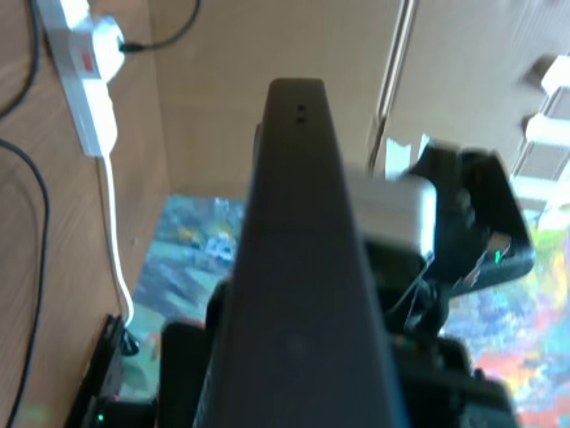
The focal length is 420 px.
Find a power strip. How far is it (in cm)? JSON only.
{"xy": [85, 38], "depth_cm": 39.2}
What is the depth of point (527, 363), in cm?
136.7
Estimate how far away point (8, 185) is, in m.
0.35
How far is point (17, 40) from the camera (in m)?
0.35
